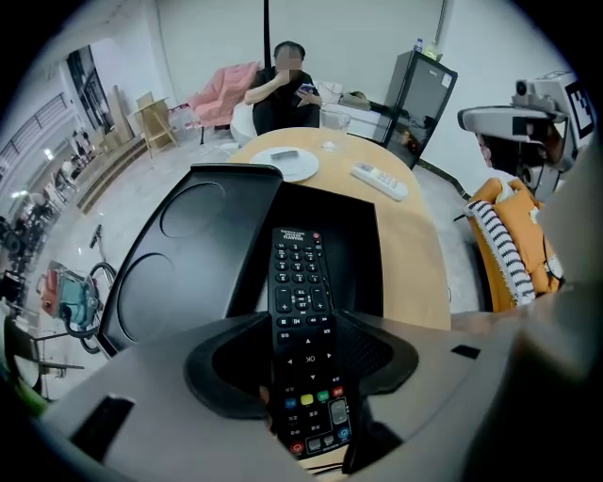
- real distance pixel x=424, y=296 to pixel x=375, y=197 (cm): 20.0
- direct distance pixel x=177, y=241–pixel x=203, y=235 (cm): 2.9
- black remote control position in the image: x=300, y=293
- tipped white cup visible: 0.
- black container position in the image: x=353, y=249
